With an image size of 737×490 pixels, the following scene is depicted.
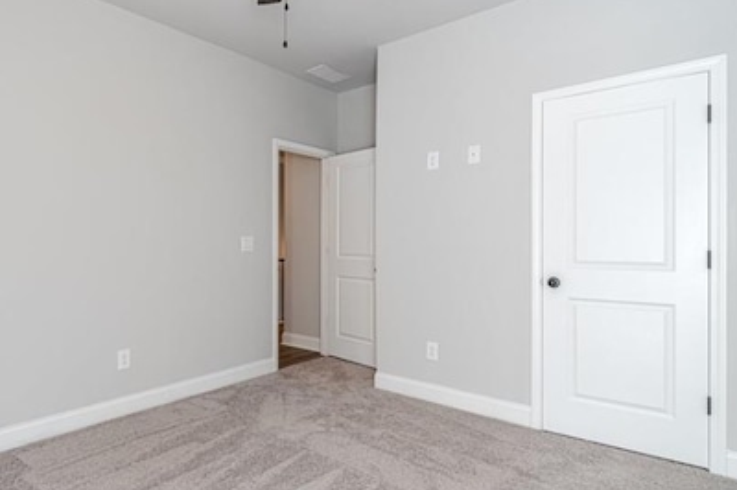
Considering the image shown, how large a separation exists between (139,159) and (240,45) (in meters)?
1.24

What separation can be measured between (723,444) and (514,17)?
2571mm

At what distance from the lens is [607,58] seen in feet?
9.51

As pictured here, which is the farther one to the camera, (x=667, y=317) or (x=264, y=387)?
(x=264, y=387)

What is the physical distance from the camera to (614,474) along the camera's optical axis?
8.31ft

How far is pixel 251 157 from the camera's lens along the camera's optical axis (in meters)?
3.86

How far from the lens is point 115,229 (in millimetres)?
2858

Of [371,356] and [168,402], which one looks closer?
[168,402]

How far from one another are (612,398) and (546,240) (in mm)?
941

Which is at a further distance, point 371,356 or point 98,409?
point 371,356

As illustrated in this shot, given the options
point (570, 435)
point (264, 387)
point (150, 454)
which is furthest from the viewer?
point (264, 387)

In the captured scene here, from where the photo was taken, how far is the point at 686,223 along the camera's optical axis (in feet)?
8.89

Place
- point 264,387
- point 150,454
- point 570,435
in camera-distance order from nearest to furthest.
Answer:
point 150,454, point 570,435, point 264,387

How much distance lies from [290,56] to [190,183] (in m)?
1.34

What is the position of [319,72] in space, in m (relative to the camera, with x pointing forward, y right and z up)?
(4.20, -0.47, 1.51)

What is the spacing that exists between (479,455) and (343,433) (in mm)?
740

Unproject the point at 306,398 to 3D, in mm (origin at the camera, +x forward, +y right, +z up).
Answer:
(3372, -467, -1102)

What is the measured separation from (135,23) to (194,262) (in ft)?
5.50

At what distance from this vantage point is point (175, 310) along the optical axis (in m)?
3.25

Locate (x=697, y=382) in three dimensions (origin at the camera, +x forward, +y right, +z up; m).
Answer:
(2.69, 1.61, -0.69)

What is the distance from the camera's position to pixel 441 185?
11.3ft

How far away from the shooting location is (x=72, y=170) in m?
2.63

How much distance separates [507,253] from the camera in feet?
10.4
